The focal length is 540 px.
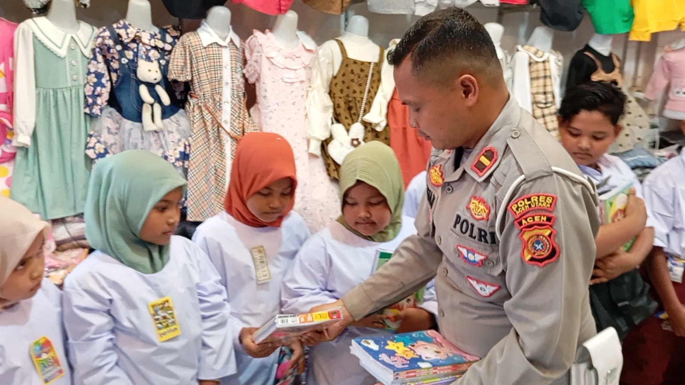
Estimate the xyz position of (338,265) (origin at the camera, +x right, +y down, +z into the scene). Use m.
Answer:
(-0.01, 0.26, 1.92)

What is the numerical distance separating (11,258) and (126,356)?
0.48 meters

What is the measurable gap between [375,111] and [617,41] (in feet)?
6.51

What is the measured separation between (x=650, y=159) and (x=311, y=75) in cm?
195

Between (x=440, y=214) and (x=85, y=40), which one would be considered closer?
(x=440, y=214)

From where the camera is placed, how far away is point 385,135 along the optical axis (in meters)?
3.00

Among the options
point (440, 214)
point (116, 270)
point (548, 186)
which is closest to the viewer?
point (548, 186)

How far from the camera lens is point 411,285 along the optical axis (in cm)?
156

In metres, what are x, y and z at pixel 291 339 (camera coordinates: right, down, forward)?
(-0.16, 0.47, 1.71)

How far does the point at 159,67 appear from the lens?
8.49 feet

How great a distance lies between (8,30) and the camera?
2355 mm

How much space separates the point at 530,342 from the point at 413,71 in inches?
23.6

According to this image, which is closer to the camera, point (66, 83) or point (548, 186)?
point (548, 186)

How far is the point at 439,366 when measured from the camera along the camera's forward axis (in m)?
1.26

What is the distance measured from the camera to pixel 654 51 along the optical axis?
3.75 metres

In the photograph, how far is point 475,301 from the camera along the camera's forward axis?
1.28 metres

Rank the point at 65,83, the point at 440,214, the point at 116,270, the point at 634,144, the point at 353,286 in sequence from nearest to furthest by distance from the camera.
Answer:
the point at 440,214
the point at 116,270
the point at 353,286
the point at 65,83
the point at 634,144

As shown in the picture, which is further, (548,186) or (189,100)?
(189,100)

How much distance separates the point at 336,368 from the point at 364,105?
1.51 m

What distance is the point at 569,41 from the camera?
3757 mm

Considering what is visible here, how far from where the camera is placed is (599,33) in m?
3.32

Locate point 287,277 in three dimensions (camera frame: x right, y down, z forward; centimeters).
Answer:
(-20, 31, 197)

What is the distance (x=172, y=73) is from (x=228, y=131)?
38 cm
